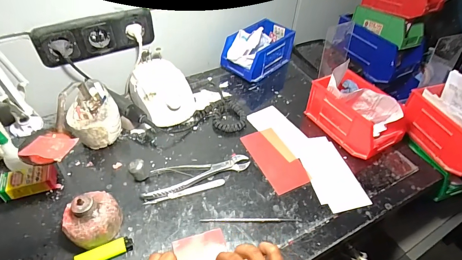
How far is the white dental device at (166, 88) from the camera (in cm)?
60.7
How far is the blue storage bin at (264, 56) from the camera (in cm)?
73.9
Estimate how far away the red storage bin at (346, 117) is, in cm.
58.9
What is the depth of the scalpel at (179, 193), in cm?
50.1
